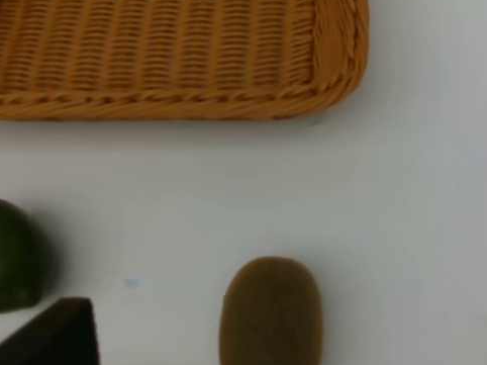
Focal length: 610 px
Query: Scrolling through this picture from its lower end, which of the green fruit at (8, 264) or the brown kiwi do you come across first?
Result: the brown kiwi
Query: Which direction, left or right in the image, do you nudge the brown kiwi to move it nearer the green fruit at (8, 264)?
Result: left
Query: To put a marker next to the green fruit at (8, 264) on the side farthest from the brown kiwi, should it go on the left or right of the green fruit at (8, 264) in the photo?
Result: left
